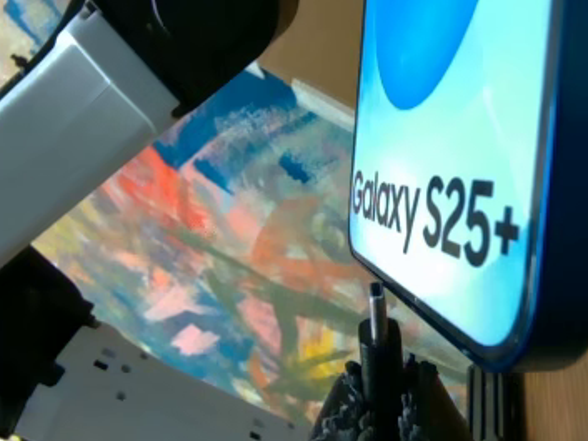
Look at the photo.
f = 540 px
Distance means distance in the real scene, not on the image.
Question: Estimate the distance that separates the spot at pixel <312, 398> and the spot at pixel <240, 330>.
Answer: They're about 0.288 m apart.

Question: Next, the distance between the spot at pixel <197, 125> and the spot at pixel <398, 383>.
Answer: About 0.893 m.

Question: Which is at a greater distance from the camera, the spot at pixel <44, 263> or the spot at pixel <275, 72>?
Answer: It's the spot at pixel <275, 72>.

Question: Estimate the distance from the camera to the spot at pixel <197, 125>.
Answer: Estimated at 0.939 m.

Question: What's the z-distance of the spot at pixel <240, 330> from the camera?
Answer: 1.280 m.

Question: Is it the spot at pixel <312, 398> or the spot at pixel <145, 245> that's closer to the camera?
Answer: The spot at pixel <145, 245>.

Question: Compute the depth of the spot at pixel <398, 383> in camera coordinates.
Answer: Somewhere near 0.083 m.

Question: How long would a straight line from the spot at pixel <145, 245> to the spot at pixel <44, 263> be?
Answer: Looks like 0.826 m.

